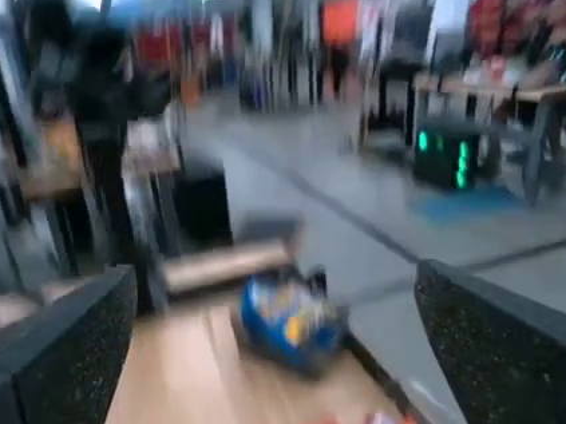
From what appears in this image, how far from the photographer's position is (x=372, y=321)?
2.29 m

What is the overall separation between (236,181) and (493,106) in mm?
2367

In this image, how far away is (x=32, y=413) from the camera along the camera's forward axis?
6.1 centimetres

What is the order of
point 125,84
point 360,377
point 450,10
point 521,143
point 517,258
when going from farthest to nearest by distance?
1. point 450,10
2. point 521,143
3. point 517,258
4. point 360,377
5. point 125,84

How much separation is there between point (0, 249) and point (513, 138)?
3.81 meters

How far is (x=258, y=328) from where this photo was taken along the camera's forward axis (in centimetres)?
76.4

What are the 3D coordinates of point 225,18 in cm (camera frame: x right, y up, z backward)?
(-71.1, 235.8, -521.4)

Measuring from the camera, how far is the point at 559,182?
394.7 cm

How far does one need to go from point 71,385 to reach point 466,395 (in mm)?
76

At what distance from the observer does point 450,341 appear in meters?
0.10

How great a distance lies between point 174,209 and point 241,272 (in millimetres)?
2035

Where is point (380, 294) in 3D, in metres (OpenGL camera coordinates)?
(0.539, -0.468, -2.507)

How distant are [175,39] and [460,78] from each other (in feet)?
10.78

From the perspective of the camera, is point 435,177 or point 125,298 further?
point 435,177

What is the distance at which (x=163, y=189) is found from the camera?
273.5 cm

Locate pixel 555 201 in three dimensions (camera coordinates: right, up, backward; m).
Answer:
(2.082, 0.081, -3.565)

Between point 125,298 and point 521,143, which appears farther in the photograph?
point 521,143

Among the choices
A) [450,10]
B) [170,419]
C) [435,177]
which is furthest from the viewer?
[450,10]

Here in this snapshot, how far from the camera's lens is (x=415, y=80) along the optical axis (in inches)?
163.93

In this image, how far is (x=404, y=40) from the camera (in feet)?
14.73

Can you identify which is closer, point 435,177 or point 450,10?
point 435,177

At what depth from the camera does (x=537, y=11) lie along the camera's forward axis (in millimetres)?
3765

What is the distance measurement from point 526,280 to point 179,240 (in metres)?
2.18
